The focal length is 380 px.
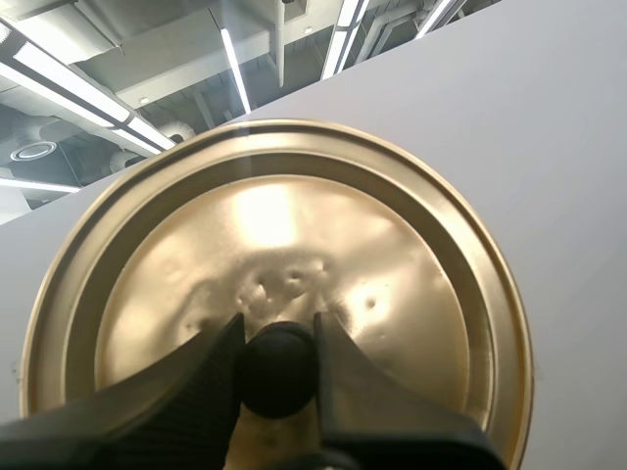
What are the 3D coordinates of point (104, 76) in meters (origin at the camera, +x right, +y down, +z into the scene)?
(-1.134, -0.827, 1.980)

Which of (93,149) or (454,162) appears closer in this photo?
(454,162)

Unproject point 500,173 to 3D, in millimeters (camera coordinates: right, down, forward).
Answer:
(193, -65, 408)

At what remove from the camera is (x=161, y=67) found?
211.7 cm

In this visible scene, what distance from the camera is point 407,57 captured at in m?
0.419

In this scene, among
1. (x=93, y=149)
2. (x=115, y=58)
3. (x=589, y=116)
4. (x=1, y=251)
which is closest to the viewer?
(x=1, y=251)

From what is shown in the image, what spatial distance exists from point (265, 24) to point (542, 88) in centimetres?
212.6

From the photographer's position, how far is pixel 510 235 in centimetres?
40.5

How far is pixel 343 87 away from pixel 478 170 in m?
0.170

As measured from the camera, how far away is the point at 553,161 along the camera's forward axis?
412 mm

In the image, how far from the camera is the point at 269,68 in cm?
264.4

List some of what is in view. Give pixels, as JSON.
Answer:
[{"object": "gold lid", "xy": [393, 246]}]

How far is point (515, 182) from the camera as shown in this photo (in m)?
0.408

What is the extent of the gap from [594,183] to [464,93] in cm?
17.2

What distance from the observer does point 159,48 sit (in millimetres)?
1974

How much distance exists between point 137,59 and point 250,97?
840 millimetres

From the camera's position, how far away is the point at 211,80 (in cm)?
251.5
